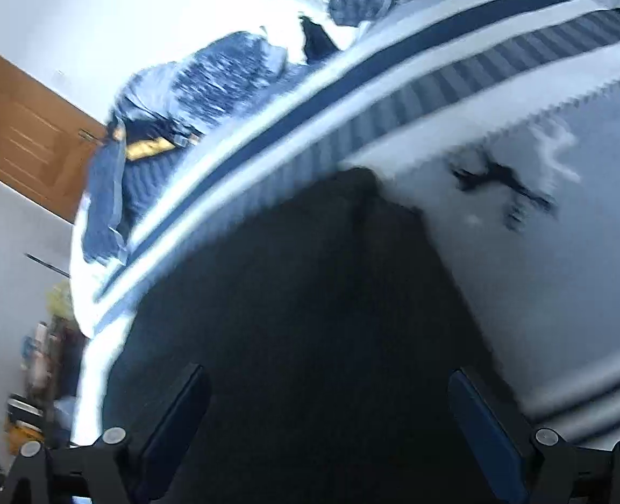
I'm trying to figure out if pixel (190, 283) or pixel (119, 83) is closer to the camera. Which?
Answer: pixel (190, 283)
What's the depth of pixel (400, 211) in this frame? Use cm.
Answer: 24.7
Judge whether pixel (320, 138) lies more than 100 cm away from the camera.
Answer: nope
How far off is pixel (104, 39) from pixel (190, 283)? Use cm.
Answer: 201.9
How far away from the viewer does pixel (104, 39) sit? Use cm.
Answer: 137.2
